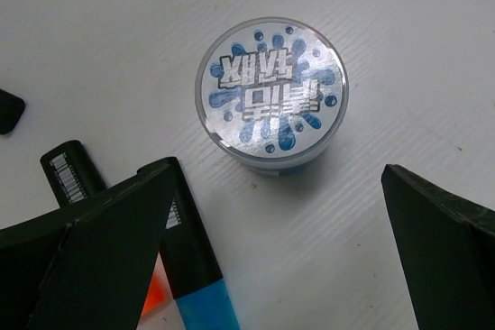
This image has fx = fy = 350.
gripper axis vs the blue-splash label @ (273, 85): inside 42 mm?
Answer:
yes
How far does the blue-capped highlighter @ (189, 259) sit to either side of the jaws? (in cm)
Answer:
5 cm to the left or so.
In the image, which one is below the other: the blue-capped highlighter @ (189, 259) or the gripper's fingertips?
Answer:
In the image, the blue-capped highlighter @ (189, 259) is below the gripper's fingertips.
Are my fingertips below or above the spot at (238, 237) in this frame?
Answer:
In the frame, the fingertips are above the spot at (238, 237).
